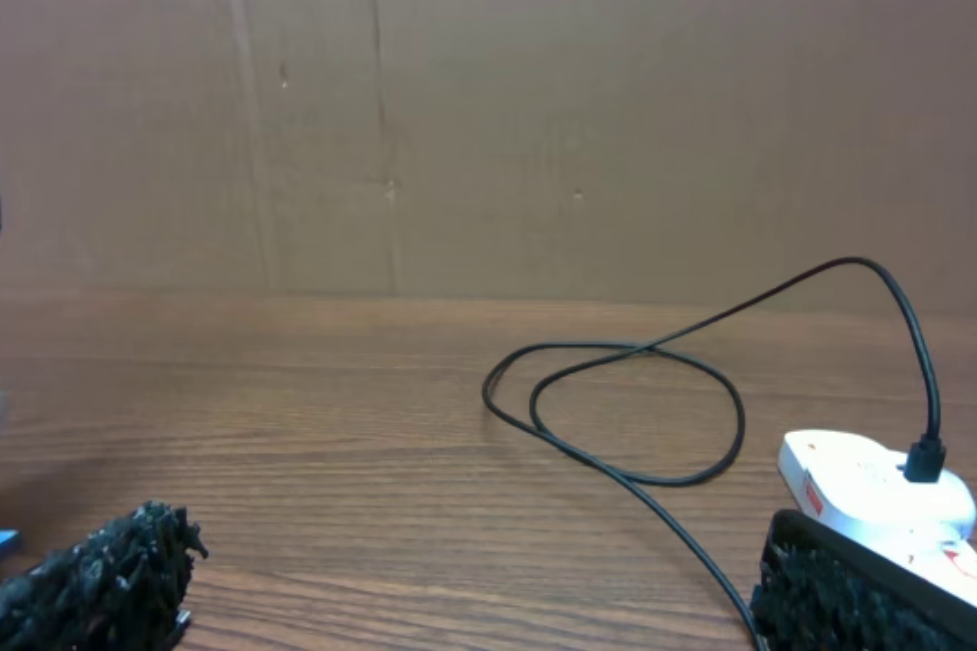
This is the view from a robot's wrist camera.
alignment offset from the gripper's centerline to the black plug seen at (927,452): 21.2 centimeters right; 10.0 centimeters down
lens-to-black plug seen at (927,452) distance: 27.8 centimeters
